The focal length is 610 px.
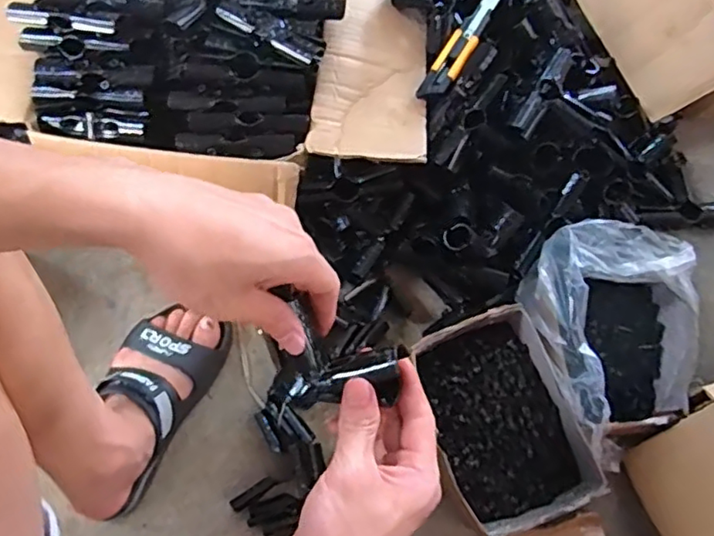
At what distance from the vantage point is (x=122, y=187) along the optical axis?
29.1 cm

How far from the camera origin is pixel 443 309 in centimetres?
76.6

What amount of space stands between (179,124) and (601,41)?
1.904 ft

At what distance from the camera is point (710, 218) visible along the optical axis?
82.0 centimetres

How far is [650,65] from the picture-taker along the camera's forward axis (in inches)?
31.68

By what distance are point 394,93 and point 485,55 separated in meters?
0.120

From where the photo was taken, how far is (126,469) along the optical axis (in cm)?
61.0

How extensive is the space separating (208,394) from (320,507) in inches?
16.20

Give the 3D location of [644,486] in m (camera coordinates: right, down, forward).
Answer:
(0.318, 0.241, 0.689)

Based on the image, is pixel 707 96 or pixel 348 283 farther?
pixel 707 96

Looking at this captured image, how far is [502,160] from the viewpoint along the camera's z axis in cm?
72.2

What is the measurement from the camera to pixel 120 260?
0.768 meters

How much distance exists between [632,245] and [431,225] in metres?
0.227

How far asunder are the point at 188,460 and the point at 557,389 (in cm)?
42.4

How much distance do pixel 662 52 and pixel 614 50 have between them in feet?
0.193

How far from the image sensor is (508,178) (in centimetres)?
72.8

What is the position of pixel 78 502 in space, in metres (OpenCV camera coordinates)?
(-0.273, 0.229, 0.596)

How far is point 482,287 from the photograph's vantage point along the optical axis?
0.723m

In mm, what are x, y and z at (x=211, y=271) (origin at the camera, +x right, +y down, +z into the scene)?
(-76, 2, 316)

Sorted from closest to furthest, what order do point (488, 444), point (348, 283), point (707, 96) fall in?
point (488, 444)
point (348, 283)
point (707, 96)

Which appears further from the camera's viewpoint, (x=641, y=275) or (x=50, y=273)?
(x=50, y=273)

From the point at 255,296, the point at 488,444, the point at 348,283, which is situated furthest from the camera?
the point at 348,283
